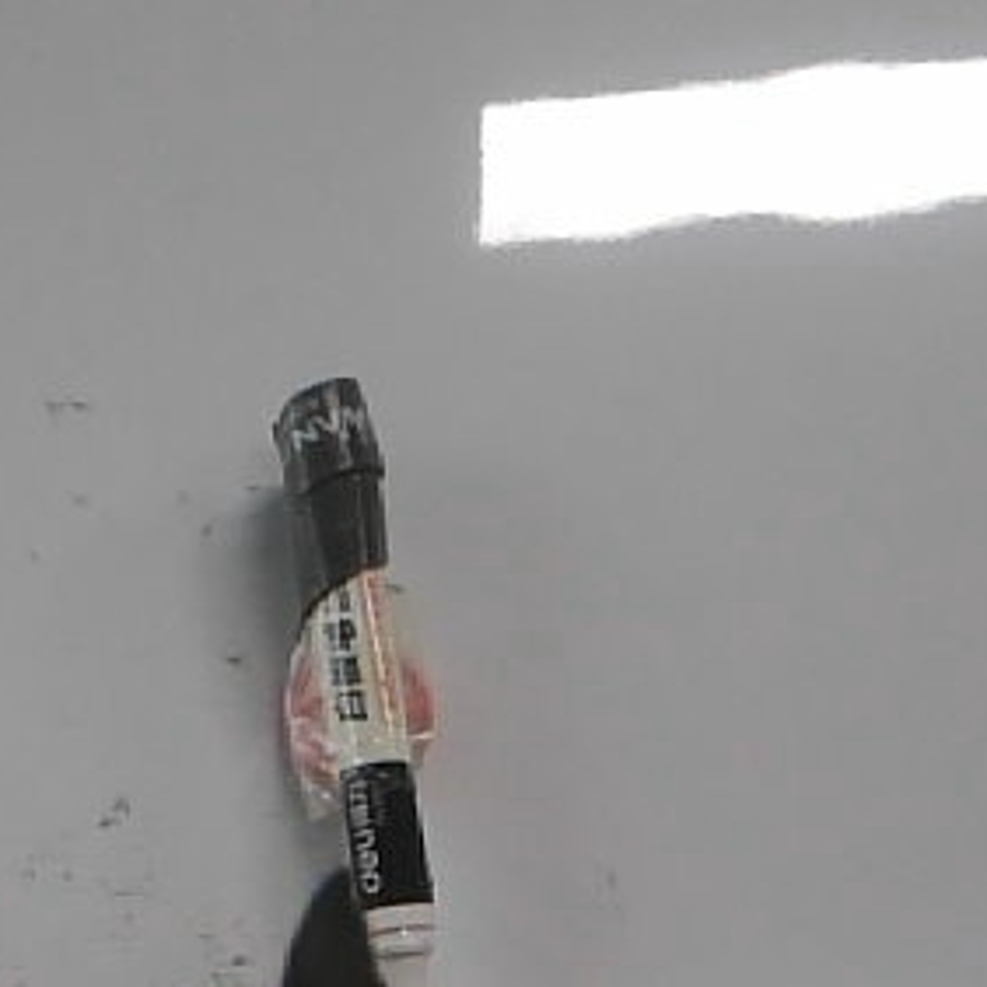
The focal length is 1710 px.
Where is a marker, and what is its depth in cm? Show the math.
Pixel: (358, 701)
Endpoints: (288, 715), (428, 708)
Size in the image = √((428 - 288)² + (715 - 708)²) = 140 px
Real size ≈ 2.9 cm
Depth = focal length · real size / size in the image = 1710 · 2.9 / 140 = 35.4 cm
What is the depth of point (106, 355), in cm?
37.8
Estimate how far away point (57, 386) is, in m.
0.377
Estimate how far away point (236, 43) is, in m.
0.395
